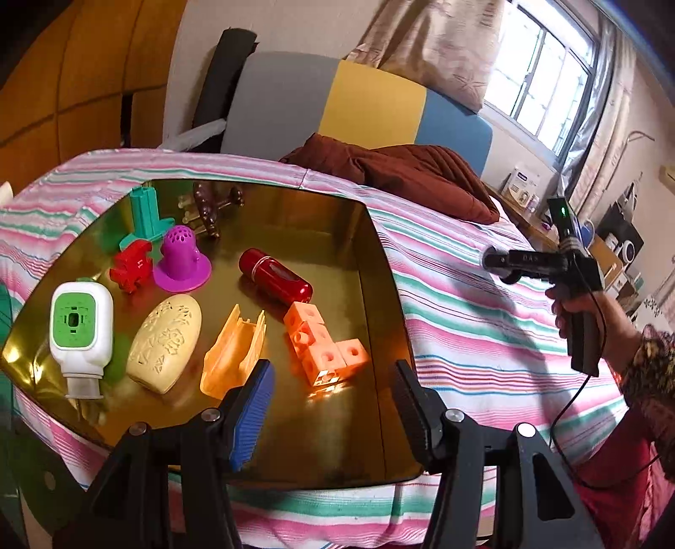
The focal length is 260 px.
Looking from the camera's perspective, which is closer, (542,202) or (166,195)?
(166,195)

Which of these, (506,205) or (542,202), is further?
(542,202)

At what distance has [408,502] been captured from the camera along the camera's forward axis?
0.13m

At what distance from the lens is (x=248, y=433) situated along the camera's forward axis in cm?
7.6

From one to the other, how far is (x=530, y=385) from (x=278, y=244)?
1.106 feet

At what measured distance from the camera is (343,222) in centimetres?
30.1

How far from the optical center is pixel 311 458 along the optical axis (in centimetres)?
13.7

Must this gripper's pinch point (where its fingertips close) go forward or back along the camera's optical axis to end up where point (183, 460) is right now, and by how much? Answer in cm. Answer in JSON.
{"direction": "back", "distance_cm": 7.8}

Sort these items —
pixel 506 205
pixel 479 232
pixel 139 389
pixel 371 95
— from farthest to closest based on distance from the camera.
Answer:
pixel 506 205 > pixel 371 95 > pixel 479 232 > pixel 139 389

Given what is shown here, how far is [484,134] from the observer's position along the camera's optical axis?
86.1 centimetres

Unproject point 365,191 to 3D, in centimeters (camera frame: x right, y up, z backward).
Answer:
(6.5, 19.8, -47.0)

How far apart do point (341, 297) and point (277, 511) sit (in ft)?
0.61

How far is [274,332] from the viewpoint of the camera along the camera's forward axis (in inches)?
7.75

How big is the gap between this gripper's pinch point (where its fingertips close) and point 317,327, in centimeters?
4.9

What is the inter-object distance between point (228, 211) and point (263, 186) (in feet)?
0.16

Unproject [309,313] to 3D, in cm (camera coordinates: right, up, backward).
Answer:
(-1.6, -1.4, -18.3)

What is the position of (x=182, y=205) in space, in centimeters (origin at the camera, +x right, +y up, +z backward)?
(-14.7, 8.7, -21.3)

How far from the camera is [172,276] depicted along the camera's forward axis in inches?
7.69

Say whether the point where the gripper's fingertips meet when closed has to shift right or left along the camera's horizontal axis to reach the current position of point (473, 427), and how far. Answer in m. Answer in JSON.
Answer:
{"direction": "right", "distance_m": 0.045}

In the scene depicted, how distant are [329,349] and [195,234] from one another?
0.588 ft

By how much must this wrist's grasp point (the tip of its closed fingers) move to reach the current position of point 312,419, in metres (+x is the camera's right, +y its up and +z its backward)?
(-0.013, -0.047, -0.026)

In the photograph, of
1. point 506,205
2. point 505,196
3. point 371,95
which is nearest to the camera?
point 371,95

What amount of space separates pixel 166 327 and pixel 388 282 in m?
0.16

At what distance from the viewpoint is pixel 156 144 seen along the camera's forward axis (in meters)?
0.98

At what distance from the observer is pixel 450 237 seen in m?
0.44

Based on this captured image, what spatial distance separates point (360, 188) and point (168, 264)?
38.8 centimetres

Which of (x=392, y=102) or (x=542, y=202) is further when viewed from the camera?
(x=542, y=202)
